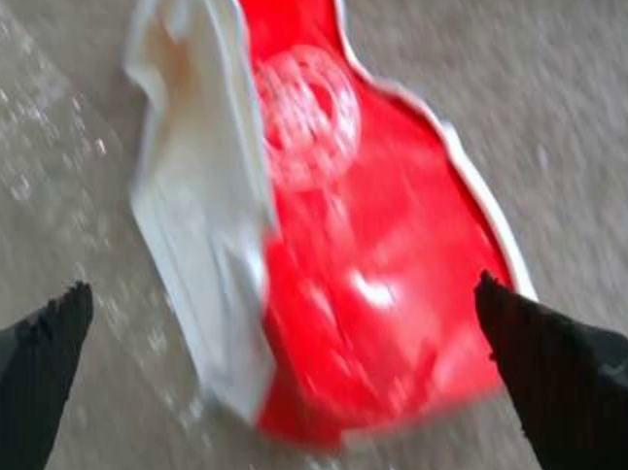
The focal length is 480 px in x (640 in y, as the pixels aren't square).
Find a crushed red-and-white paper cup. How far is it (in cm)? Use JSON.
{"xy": [324, 226], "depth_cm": 13.9}
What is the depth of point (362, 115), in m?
0.154
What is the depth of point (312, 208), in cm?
14.1
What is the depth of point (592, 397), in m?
0.086
